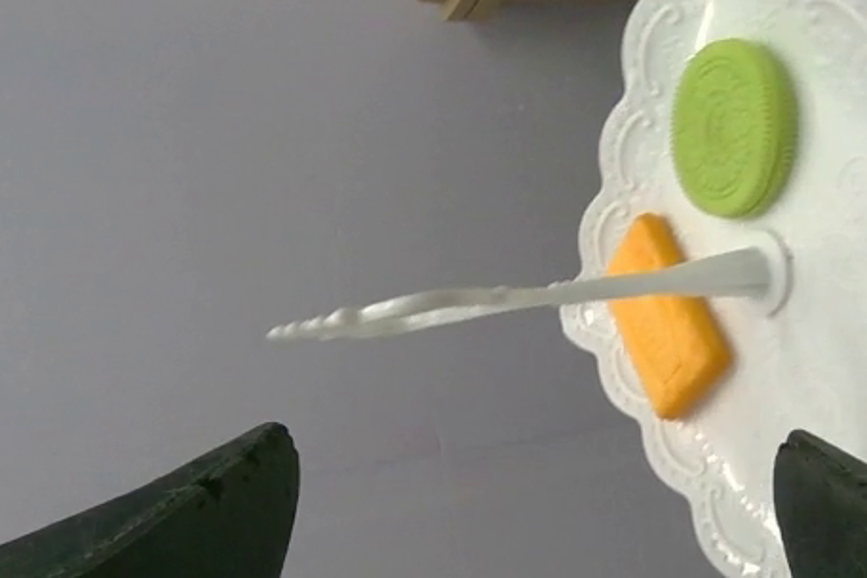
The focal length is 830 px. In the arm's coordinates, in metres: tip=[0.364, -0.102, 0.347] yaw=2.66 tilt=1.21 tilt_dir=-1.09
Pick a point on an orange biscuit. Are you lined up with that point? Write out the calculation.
Orange biscuit: pixel (672, 335)
Going straight down, the gripper lands at: (853, 378)
Error right in the image ≈ -0.064 m
Error up in the image ≈ -0.009 m (measured in the arm's xy plane; from this camera angle, the point appears above the landing spot)
Image right, in the arm's axes = (cos(yaw), sin(yaw)) = (cos(2.66), sin(2.66)) = (-0.886, 0.463)
Image up, in the arm's axes = (-sin(yaw), cos(yaw)) = (-0.463, -0.886)
Move = error right × image right + error up × image up = -0.064 × (-0.886, 0.463) + (-0.009) × (-0.463, -0.886) = (0.061, -0.022) m
New position = tip + move = (0.364, -0.102) + (0.061, -0.022) = (0.425, -0.124) m
Distance to move = √(0.061² + (-0.022)²) = 0.065 m
Lined up (within 0.02 m)? 0.065 ≥ 0.02, so no
